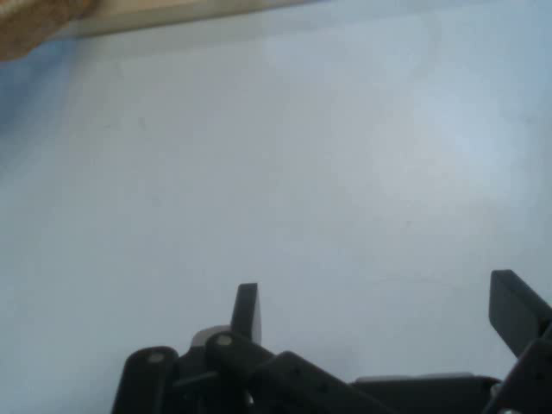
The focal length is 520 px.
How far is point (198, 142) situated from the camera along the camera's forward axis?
0.315 m

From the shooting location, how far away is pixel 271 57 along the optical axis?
330 millimetres

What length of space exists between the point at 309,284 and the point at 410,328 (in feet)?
0.182

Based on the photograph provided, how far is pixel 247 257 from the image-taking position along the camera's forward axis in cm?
28.6

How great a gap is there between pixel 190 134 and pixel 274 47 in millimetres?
78

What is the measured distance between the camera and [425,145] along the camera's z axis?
0.975 ft

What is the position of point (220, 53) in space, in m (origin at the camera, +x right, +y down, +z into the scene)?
(-0.036, -0.098, 0.335)

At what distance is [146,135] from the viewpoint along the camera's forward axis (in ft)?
1.052

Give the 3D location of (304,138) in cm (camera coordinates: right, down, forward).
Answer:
(1.7, -4.0, 30.8)

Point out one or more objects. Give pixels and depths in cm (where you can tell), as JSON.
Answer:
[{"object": "wicker basket", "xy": [35, 22]}, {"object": "wooden cutting board", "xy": [173, 17], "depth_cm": 35.3}]

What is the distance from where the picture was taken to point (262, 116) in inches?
12.44

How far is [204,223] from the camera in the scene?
29.6 centimetres

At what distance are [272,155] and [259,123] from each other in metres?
0.023

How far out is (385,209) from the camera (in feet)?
0.939

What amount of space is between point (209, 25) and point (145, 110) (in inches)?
2.82
